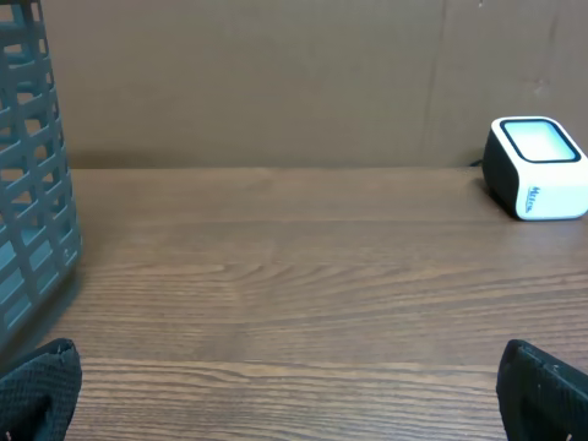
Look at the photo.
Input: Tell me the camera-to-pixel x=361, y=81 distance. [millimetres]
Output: 560
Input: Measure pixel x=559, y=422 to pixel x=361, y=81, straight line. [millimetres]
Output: 543
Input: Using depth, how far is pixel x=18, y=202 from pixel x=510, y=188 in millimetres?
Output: 494
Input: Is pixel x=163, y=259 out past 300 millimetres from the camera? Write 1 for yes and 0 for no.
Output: 1
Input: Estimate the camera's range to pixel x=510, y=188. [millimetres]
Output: 471
